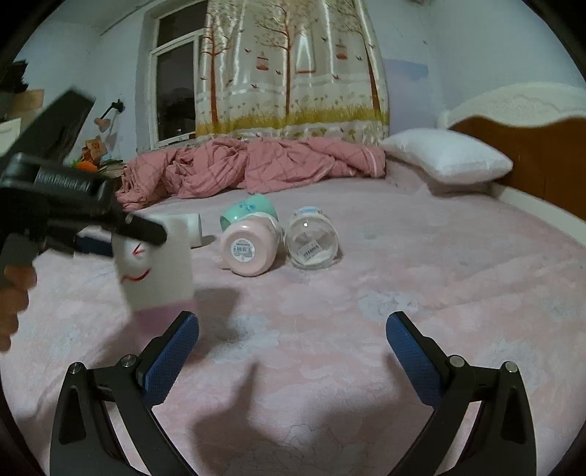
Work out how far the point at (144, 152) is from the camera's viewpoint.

Roughly 141.0 centimeters from the viewpoint.

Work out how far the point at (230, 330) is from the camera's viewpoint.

Roughly 20.7 centimeters from the viewpoint.

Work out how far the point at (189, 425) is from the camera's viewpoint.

Roughly 10.6 centimeters from the viewpoint.

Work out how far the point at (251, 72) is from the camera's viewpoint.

Roughly 103.6 centimeters from the viewpoint.

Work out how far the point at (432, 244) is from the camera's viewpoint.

Roughly 35.3 centimeters from the viewpoint.

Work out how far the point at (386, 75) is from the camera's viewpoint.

Roughly 99.5 centimeters from the viewpoint.

